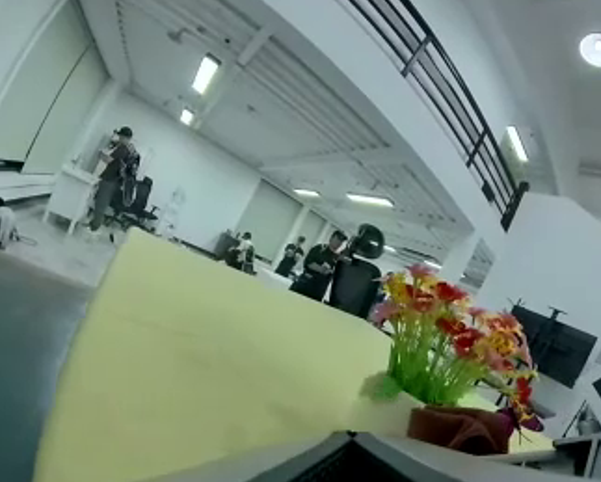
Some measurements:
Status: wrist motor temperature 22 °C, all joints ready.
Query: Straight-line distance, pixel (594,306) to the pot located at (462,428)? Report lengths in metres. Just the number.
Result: 4.27
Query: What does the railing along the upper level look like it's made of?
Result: Black painted metal
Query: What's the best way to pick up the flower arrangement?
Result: Grip the brown base gently, not the petals.
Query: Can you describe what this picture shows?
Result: A tilted view of a bright white indoor workspace, with colorful flowers on a pale yellow surface up front and several people in dark clothes in the background.
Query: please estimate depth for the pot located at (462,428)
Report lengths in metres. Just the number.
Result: 0.15
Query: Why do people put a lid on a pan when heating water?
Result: A lid keeps the heat in, so the water boils faster.
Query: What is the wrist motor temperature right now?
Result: 22 °C
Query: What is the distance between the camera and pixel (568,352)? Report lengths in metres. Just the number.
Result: 2.22
